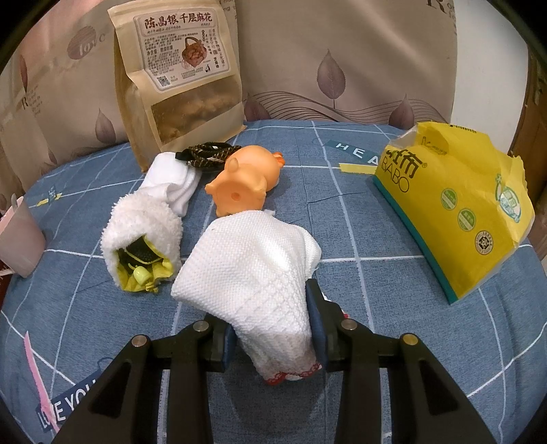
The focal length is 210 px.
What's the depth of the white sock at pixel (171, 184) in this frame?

Approximately 16.6 centimeters.

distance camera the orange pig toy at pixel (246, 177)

Approximately 15.1 centimeters.

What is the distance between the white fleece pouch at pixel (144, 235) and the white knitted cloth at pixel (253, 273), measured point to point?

Approximately 7.7 centimeters.

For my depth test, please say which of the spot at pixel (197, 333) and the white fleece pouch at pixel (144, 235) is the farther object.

The white fleece pouch at pixel (144, 235).

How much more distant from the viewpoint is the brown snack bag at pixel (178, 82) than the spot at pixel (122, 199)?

Approximately 4.5 centimeters.

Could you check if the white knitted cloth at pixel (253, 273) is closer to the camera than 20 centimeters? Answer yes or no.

Yes.

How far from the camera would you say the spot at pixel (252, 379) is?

Approximately 9.4 centimeters.

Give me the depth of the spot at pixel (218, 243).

Approximately 9.2 centimeters.

